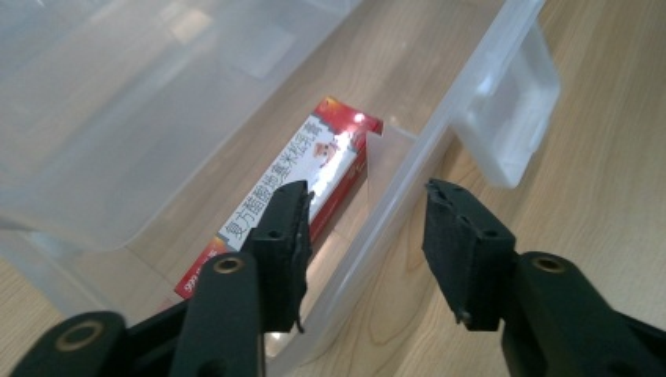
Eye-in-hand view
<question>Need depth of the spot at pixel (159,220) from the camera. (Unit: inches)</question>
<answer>8.5</answer>
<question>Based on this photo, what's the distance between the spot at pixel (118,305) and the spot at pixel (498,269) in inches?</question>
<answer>8.1</answer>
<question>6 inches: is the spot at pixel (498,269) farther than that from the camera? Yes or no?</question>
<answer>no</answer>
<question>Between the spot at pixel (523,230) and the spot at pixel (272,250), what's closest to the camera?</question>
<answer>spot at pixel (272,250)</answer>
